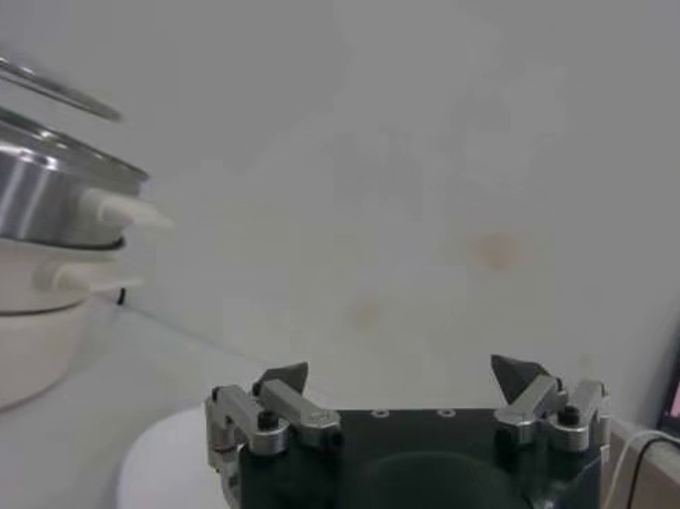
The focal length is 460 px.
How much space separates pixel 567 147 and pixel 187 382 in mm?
662

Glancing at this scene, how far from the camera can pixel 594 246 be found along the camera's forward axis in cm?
71.9

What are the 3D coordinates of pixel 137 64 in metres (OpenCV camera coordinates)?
(-0.323, -0.305, 0.765)

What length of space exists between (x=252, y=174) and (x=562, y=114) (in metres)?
0.509

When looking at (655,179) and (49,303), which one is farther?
(655,179)

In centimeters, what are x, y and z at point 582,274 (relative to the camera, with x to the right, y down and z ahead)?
(40.2, 3.3, 72.1)

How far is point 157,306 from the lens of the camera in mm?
743

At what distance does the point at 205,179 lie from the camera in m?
0.747

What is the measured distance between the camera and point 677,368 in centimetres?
69.6

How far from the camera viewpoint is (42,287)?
0.365 m

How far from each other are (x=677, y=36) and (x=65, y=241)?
904 mm

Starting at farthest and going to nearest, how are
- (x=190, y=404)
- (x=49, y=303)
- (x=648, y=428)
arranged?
(x=648, y=428) → (x=190, y=404) → (x=49, y=303)

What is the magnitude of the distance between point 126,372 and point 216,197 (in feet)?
1.004

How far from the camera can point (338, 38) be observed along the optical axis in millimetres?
736

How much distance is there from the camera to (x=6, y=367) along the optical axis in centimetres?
37.1

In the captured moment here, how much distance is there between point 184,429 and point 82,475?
0.302 ft

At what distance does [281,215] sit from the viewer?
73.5 cm

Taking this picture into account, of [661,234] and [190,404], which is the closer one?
[190,404]

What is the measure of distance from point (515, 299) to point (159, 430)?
0.550m

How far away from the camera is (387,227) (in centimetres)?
72.6

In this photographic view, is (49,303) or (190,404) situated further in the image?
(190,404)

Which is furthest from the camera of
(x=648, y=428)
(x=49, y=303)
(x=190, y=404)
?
(x=648, y=428)

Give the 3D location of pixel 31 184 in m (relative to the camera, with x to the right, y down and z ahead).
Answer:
(-0.214, -0.049, 0.337)
